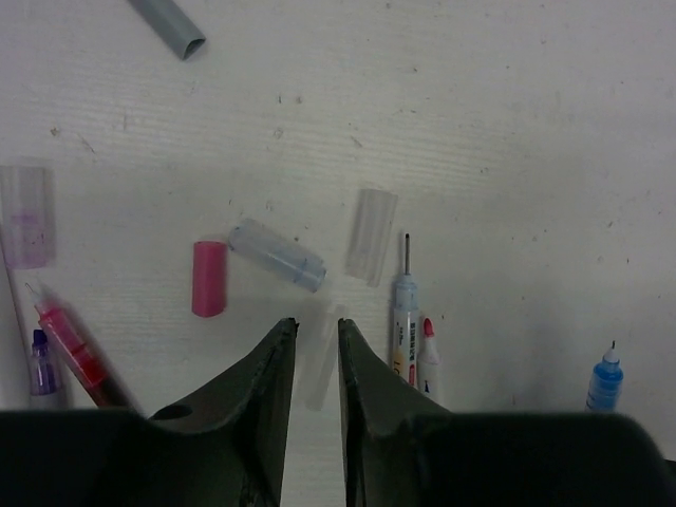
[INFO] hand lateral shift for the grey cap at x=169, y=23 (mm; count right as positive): -56
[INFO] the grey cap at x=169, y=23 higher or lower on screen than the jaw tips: higher
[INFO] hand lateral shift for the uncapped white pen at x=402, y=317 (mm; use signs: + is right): 35
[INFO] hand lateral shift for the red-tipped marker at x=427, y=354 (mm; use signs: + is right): 48
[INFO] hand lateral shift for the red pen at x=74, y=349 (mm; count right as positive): -100
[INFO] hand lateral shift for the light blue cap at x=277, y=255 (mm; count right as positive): -21
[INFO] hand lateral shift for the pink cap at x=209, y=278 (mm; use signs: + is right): -47
